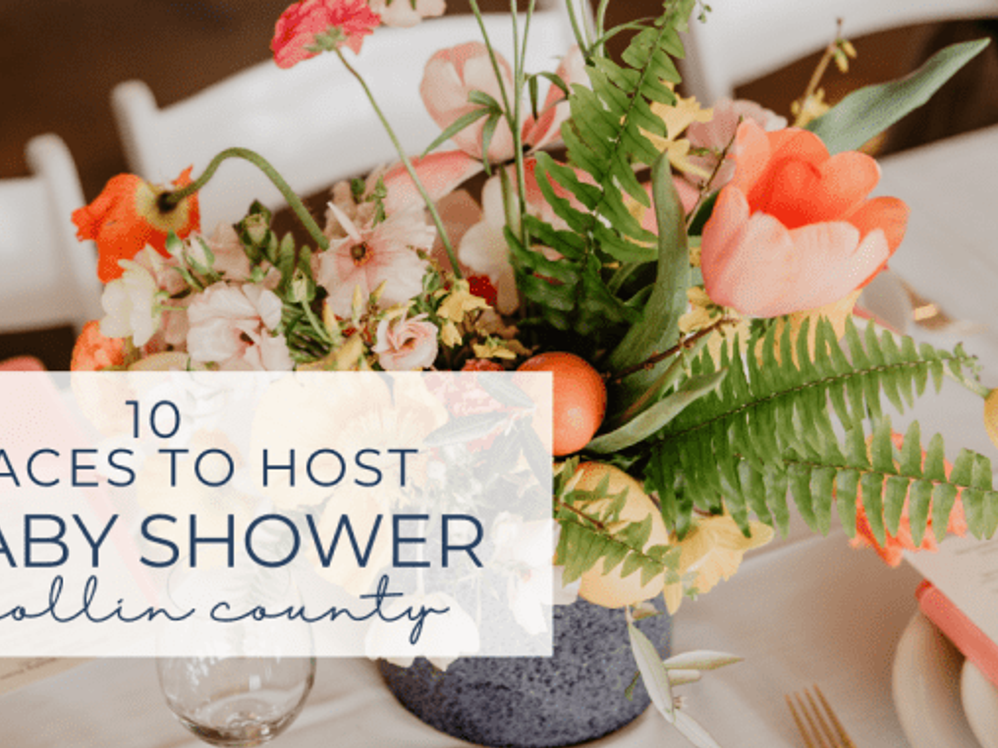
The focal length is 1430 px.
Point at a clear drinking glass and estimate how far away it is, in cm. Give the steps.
Position in the image: (240, 666)
Opposite edges: (213, 745), (274, 572)
Apparent size = √((274 - 213)² + (745 - 572)²) = 183 px
Real size ≈ 10.4 cm
Depth = focal length · real size / apparent size = 1430 · 10.4 / 183 = 81.3 cm
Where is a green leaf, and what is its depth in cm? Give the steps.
Position in the image: (665, 285)
Opposite edges: (641, 389), (670, 161)
Apparent size = √((670 - 641)² + (389 - 161)²) = 230 px
Real size ≈ 10.4 cm
Depth = focal length · real size / apparent size = 1430 · 10.4 / 230 = 64.7 cm
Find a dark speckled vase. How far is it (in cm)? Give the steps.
Position in the image: (535, 684)
Opposite edges: (413, 711), (668, 652)
Apparent size = √((668 - 413)² + (711 - 652)²) = 262 px
Real size ≈ 14.4 cm
Depth = focal length · real size / apparent size = 1430 · 14.4 / 262 = 78.6 cm
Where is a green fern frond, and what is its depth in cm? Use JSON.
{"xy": [824, 456], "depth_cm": 66.0}
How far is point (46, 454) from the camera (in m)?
0.929
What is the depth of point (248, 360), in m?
0.649
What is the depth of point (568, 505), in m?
0.668
